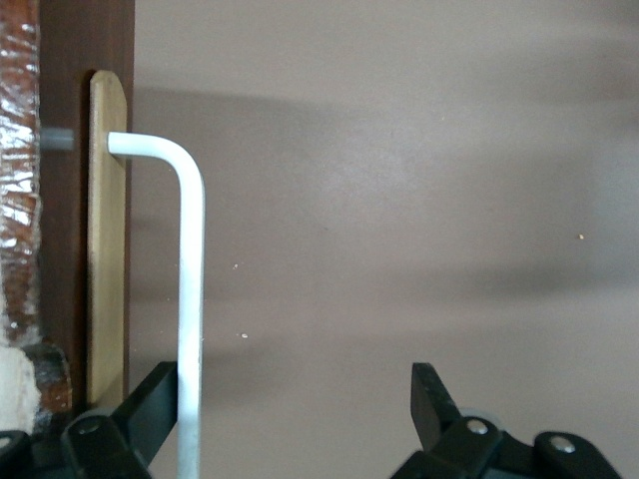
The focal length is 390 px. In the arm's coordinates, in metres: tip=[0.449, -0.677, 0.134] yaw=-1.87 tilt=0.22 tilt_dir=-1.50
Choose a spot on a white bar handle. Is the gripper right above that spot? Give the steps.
White bar handle: at (123, 144)
Spot straight below the gripper: (273, 322)
Offset right in the image: about -0.062 m
Offset up in the image: about 0.099 m
Image right, in the arm's axes = (cos(yaw), sin(yaw)) = (cos(-1.87), sin(-1.87)) = (-0.295, -0.956)
Image up, in the arm's axes = (-sin(yaw), cos(yaw)) = (0.956, -0.295)
Move = offset right * image right + offset up * image up = -0.062 * (-0.295, -0.956) + 0.099 * (0.956, -0.295) = (0.113, 0.030) m
Target = tip + move = (0.449, -0.677) + (0.113, 0.030) = (0.562, -0.647) m
Length of the move = sqrt(0.113^2 + 0.030^2) = 0.117 m
Lined up (within 0.02 m)? 0.117 >= 0.02, so no
